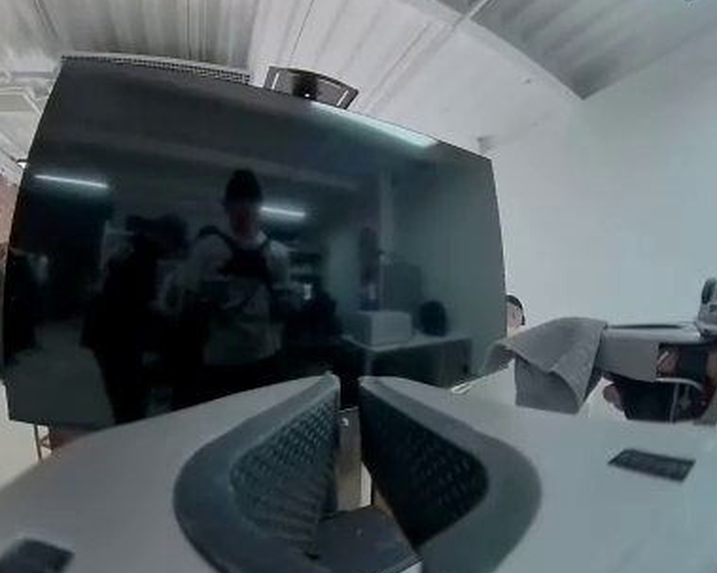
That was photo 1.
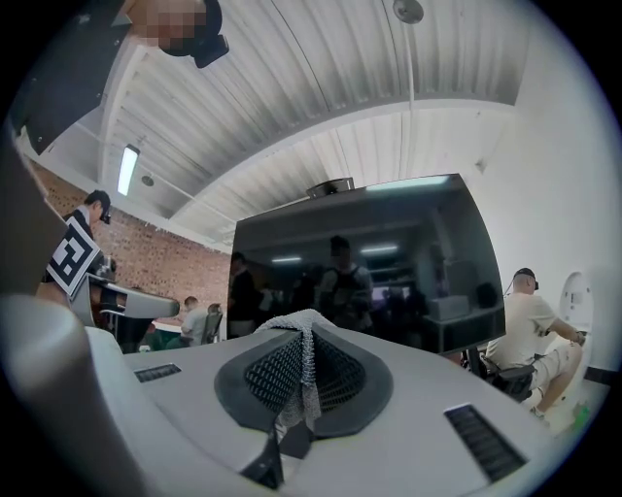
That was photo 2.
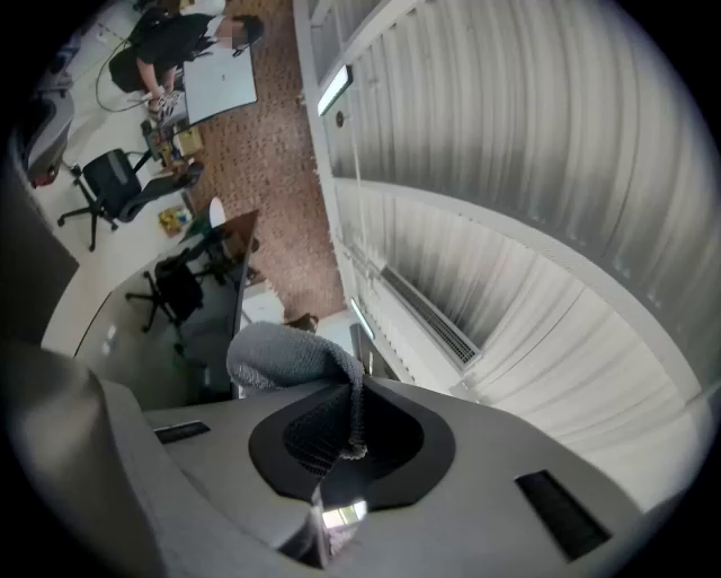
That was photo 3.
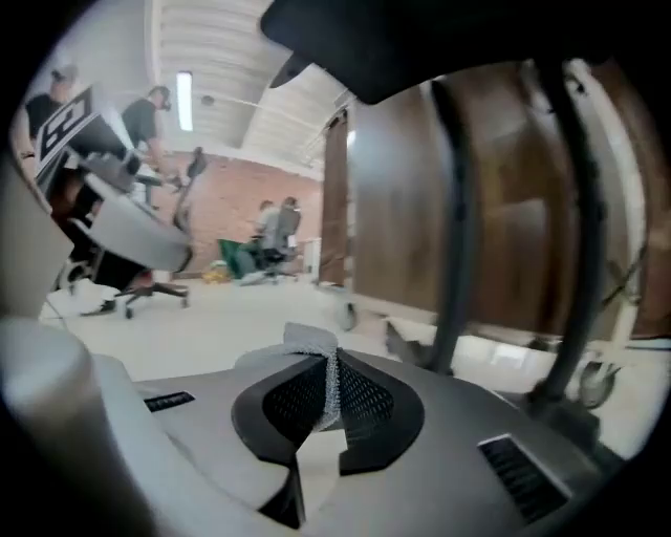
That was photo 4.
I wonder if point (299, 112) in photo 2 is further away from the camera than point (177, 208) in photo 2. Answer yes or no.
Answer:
No.
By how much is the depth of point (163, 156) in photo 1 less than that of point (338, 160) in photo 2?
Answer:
133.8 centimeters.
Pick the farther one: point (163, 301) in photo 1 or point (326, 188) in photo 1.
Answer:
Point (326, 188) in photo 1.
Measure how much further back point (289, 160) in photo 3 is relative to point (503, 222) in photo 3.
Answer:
175.4 centimeters.
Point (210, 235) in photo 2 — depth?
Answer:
337.0 centimeters.
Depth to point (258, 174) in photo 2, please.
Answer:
196.4 centimeters.
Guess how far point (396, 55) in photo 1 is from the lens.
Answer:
165.5 centimeters.
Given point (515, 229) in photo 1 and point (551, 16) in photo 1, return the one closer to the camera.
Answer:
Point (551, 16) in photo 1.
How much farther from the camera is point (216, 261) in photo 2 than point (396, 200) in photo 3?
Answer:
168.2 centimeters.
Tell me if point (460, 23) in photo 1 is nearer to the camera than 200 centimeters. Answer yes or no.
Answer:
Yes.
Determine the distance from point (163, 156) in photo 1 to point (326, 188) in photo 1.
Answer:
35.9 centimeters.
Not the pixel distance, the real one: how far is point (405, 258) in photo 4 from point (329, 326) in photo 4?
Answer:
49.8 centimeters.
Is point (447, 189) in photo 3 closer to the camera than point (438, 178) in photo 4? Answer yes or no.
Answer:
No.
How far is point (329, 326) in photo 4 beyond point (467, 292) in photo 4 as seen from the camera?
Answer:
54.8 centimeters.
